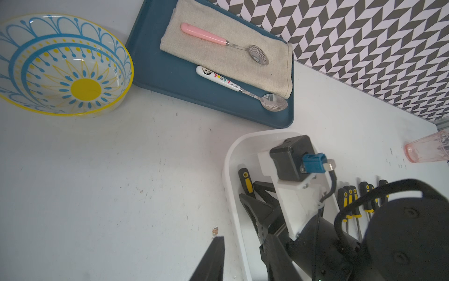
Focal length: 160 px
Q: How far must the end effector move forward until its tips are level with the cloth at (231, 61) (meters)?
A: About 0.303 m.
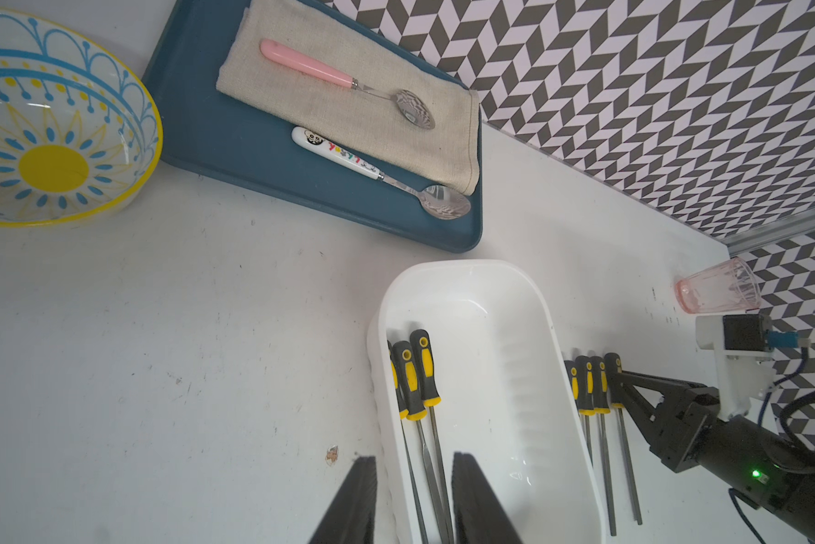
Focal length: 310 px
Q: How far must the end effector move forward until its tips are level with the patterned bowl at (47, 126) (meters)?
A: About 0.181 m.
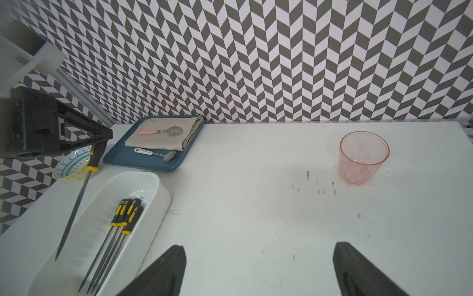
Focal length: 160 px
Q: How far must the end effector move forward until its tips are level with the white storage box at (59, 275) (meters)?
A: About 0.116 m.
